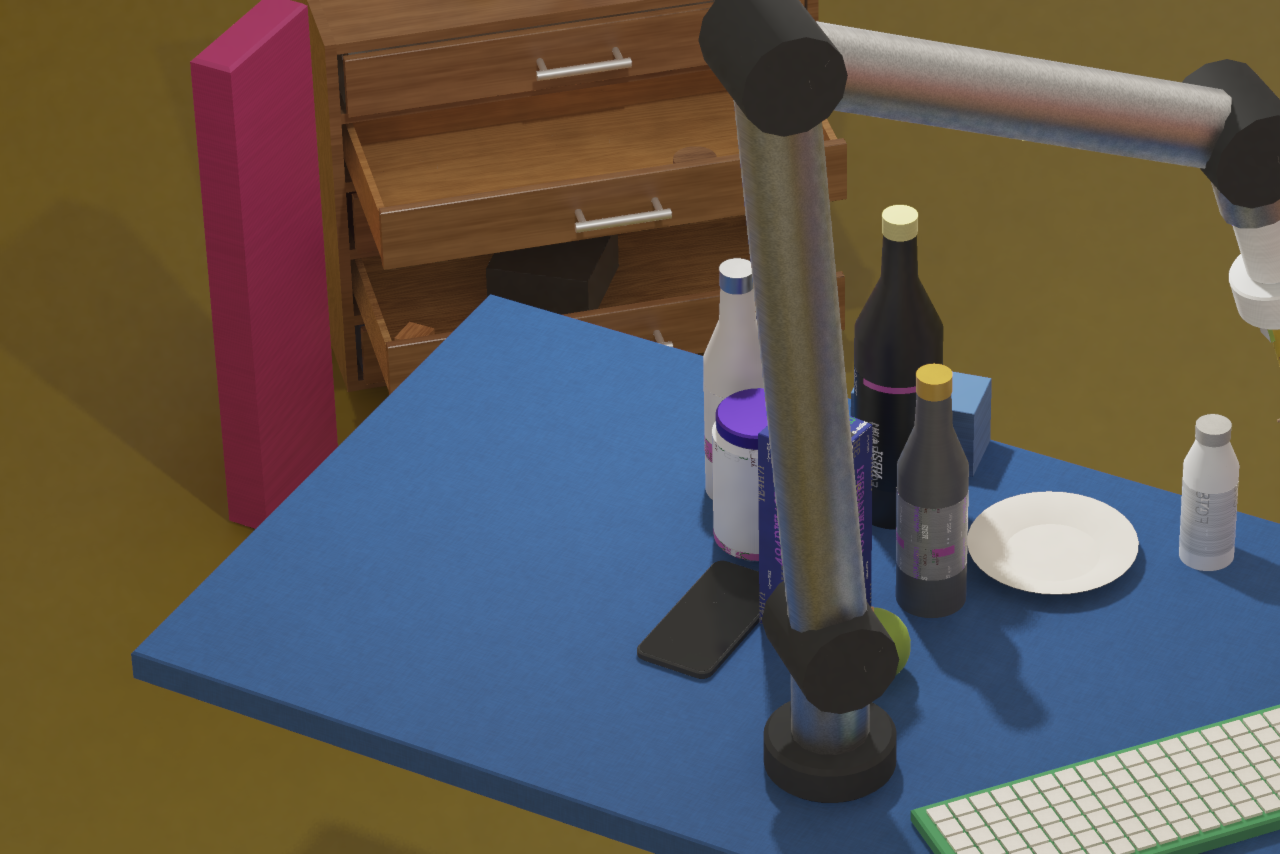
Tell me if the keyboard at pixel (1127, 799) is nearer to the camera than 3 m.
No.
i need the depth for the bottle at pixel (932, 504)
4.17 m.
How far is the phone at pixel (706, 622) from where the picture was taken?
4.23 m.
